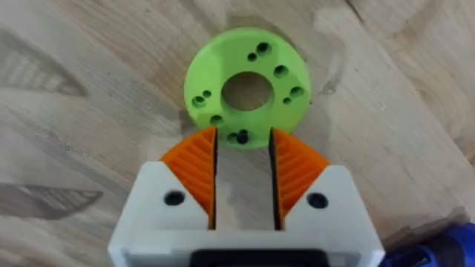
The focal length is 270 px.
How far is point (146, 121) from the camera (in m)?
0.22
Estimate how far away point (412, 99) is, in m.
0.21
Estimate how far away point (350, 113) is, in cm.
21.8
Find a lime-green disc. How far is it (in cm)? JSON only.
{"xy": [246, 49], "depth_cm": 17.3}
